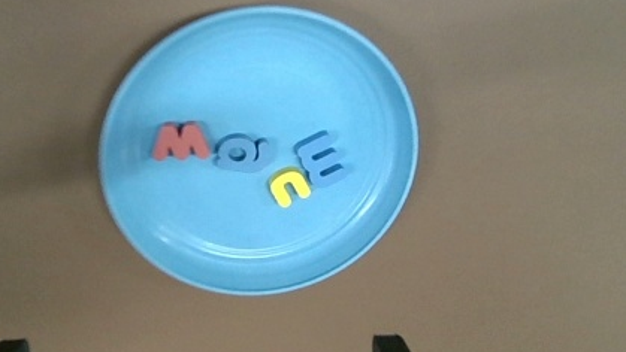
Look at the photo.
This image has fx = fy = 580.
- what is distance of the blue plate at pixel [271, 79] to the camera
(in millimetres) Format: JSON
- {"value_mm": 353}
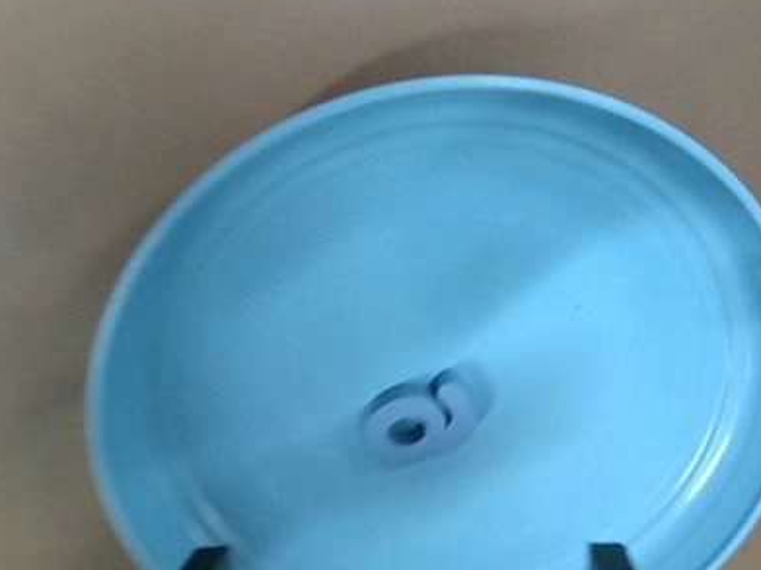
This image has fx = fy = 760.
- what is distance of the blue plate at pixel [524, 236] to the camera
(in millimetres) Format: JSON
- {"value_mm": 204}
